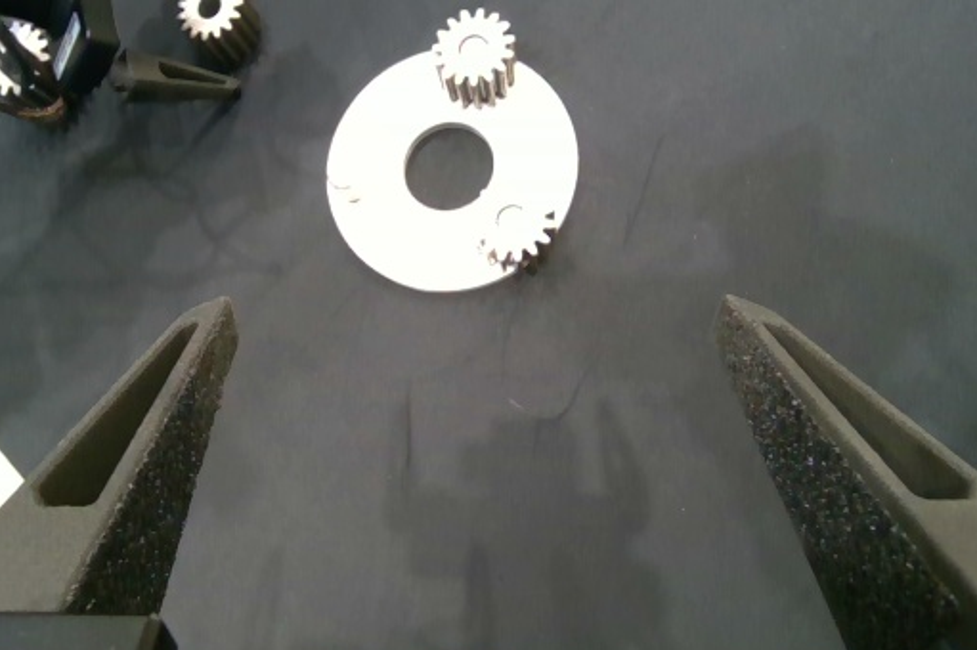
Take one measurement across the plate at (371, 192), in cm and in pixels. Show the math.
Actual size ~ 13.5 cm
Opposite edges: (330, 160), (575, 189)
Size in the image = sqrt((575 - 330)**2 + (189 - 160)**2) = 247 px
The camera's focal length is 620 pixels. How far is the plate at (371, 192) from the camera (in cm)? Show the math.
Depth = focal length * actual size / size in the image = 620 * 13.5 / 247 = 33.9 cm
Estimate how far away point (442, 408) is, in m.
0.33
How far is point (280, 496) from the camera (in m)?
0.34
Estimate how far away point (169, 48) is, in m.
0.39
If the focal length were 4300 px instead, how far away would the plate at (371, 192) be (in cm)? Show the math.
Depth = focal length * actual size / size in the image = 4300 * 13.5 / 247 = 235.0 cm
